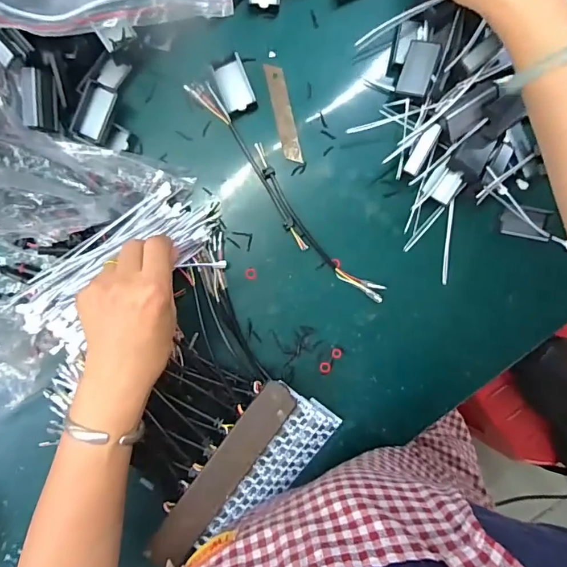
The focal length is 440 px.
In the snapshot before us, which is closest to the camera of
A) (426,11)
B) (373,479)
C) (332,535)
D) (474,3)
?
(332,535)

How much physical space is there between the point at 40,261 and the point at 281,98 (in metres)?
0.289

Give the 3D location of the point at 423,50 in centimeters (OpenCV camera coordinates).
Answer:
(12.9, -21.5, 40.7)

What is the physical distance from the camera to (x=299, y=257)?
442 millimetres

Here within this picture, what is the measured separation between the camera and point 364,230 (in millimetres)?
440

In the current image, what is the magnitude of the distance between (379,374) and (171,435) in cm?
21.5

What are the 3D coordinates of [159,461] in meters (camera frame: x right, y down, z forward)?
(-0.119, 0.171, 0.420)

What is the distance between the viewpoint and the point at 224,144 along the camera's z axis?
0.434 meters

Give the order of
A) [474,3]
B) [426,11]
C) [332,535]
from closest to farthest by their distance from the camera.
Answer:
[332,535] < [474,3] < [426,11]

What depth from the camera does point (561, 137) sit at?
1.059 feet

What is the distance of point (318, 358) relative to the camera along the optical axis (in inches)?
17.58

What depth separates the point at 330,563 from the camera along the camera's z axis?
0.245 m

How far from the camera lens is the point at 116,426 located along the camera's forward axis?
0.332 meters

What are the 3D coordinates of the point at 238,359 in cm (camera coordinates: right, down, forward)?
(-4.5, 7.6, 44.0)

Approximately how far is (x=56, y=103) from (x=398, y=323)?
39.0cm

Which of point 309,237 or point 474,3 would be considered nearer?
point 474,3

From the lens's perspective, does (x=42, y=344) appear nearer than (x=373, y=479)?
No

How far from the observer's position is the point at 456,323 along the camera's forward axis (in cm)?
44.5

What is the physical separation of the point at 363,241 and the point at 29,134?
323mm

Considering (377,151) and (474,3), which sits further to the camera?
(377,151)

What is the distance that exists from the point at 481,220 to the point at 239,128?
0.255 m

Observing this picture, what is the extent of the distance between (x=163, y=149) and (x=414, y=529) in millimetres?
383

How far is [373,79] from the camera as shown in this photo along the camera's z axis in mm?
431
